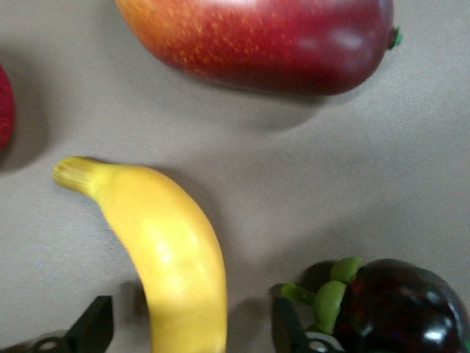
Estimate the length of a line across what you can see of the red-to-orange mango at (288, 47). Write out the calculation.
Physical size ≈ 10.3 cm
Opposite edges: (145, 47), (391, 47)
Size in the image = 391 - 145 = 246 px
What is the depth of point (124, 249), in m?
0.17
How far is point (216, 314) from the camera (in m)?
0.13
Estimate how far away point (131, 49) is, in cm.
16.4
